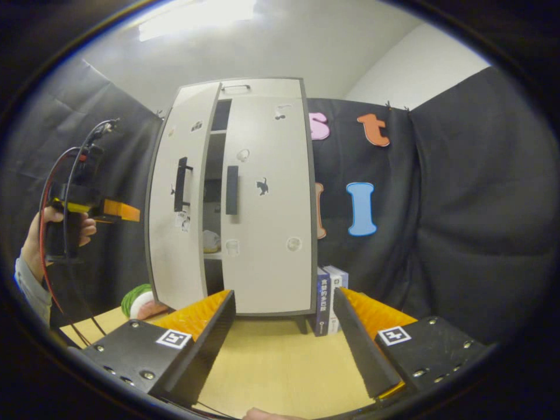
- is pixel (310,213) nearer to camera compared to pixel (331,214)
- Yes
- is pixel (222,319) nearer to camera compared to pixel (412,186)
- Yes
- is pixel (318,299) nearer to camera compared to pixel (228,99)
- Yes
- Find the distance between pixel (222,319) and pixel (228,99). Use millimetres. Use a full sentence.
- The 3D distance between pixel (222,319) and pixel (228,99) comes to 328 mm.
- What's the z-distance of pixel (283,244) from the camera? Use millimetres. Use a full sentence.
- The scene depth at pixel (283,244) is 217 mm.
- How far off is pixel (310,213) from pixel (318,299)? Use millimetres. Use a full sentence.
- Going straight from pixel (318,299) to pixel (310,213) covers 130 mm.
